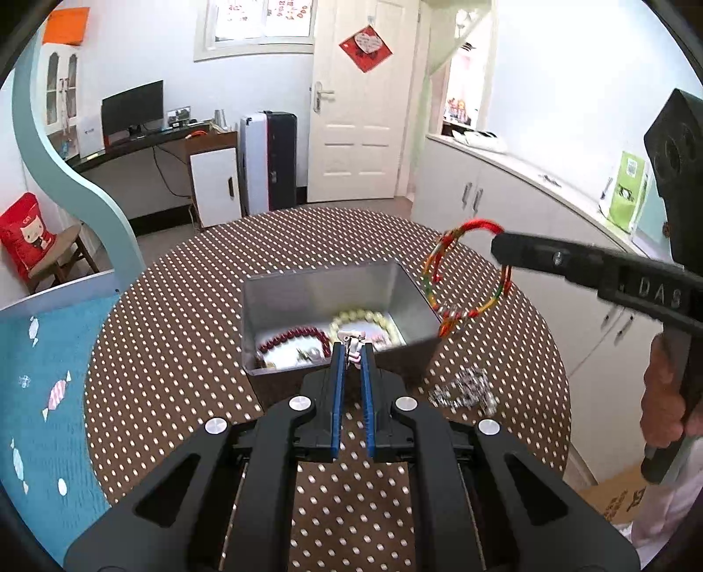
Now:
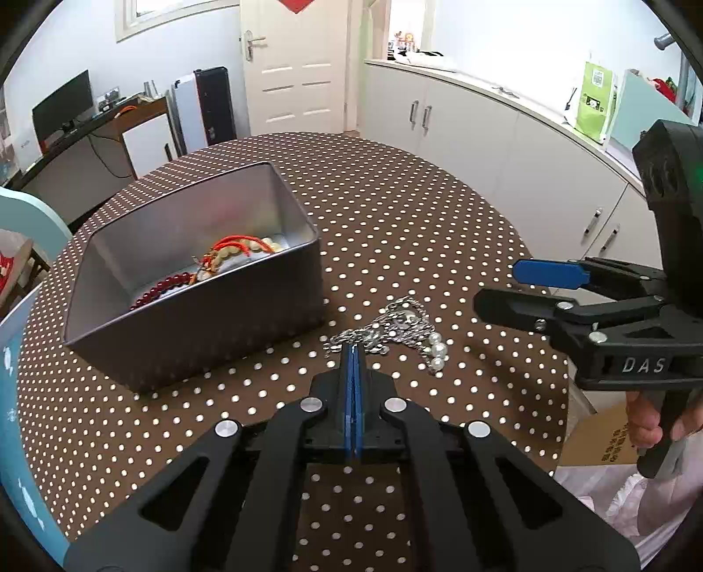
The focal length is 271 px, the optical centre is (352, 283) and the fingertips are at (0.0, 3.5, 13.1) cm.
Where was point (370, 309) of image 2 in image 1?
[450, 373]
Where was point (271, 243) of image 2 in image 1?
[382, 318]
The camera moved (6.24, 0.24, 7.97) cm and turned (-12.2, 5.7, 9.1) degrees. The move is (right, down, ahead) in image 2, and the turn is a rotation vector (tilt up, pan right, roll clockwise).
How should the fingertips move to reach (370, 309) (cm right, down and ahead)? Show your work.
Same point in image 1: (450, 373)
Lens distortion: too large to triangulate
Depth by eye ≈ 16.9 cm
Right of the camera = (x - centre x) * depth / focal length = (370 - 352) * 16.9 / 271 = 1.1 cm
Down from the camera = (y - centre y) * depth / focal length = (309 - 283) * 16.9 / 271 = 1.6 cm
Offset = (right, down, depth) - fingertips = (1.1, 1.6, 16.9) - (0.0, 3.5, 13.1) = (1.1, -1.9, 3.8) cm
Between the fingers? no
